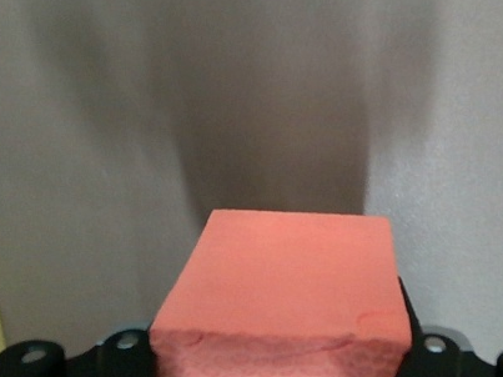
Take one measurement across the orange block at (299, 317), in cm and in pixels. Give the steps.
Real size ≈ 5.9 cm
Edge pixels: (156, 317), (407, 317)
Size in the image = 407 - 156 = 251 px
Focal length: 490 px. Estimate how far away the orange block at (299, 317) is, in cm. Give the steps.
Distance from the camera = focal length × real size / size in the image = 490 × 5.9 / 251 = 11.5 cm
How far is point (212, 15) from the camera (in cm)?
16.9
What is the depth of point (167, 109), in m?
0.18
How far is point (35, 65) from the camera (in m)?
0.17
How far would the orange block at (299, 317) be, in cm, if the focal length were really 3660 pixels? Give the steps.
Distance from the camera = focal length × real size / size in the image = 3660 × 5.9 / 251 = 86.0 cm
